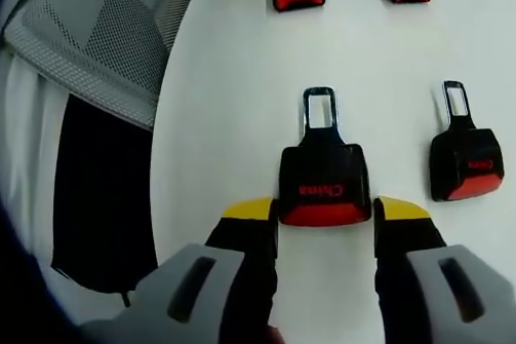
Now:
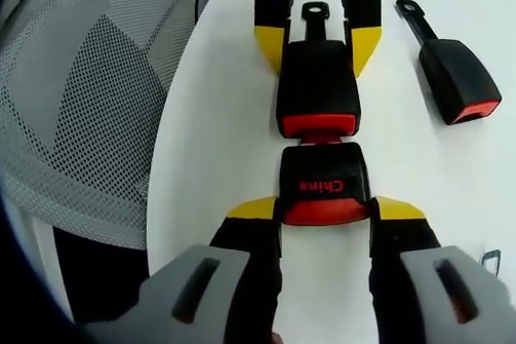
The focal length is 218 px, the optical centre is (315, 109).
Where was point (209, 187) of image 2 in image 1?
[225, 49]
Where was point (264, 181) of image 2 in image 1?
[263, 37]
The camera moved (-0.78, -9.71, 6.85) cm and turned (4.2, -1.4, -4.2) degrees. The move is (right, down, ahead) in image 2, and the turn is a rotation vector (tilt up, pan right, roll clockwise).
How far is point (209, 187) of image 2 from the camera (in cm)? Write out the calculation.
In image 1: (225, 49)
Lens distortion: too large to triangulate
Depth by eye ≈ 12.0 cm
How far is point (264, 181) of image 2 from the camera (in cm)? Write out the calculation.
In image 1: (263, 37)
Lens distortion: small
Without the rotation = (263, 37) rotated by (-4.2, 1.4, 4.2) degrees = (274, 51)
Parallax in y = 51 - 181 = -130 px
Pixels from centre = 51 - 109 = -58 px
Depth = (focal length × move down - pixels from centre × move ahead) / parallax = (218 × (-9.71) - (-58) × 6.85) / (-130) = (-2116.78 - (-397.3)) / (-130) = -1719.48 / (-130) = 13.2 cm
